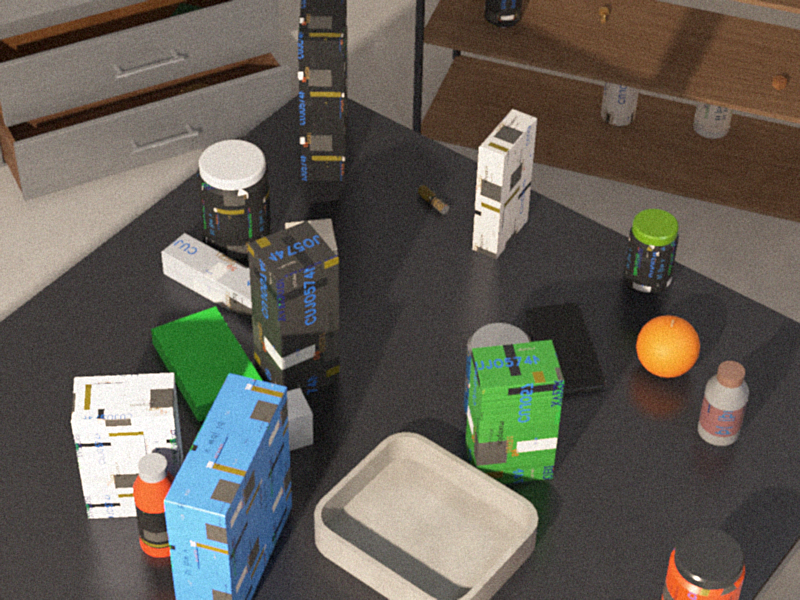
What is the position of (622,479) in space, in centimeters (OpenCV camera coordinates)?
(25.2, 20.3, 198.5)

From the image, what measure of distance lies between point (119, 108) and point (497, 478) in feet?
5.562

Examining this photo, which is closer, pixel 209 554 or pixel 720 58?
pixel 209 554

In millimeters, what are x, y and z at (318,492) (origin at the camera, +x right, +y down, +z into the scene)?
(-91, 216, 1964)

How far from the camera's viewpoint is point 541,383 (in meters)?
1.864

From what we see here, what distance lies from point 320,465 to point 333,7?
607mm

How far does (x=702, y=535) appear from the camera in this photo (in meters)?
1.798

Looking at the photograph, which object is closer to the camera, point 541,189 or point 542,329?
point 542,329

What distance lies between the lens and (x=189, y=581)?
1784 millimetres

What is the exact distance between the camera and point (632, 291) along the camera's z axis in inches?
86.59

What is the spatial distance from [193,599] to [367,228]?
2.100ft

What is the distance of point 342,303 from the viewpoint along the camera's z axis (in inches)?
85.66

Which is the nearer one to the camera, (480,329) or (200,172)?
(480,329)

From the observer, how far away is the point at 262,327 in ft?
6.616

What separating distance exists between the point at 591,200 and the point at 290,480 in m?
1.486

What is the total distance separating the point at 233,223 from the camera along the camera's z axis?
2.172m

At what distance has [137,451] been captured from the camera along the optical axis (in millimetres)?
1859
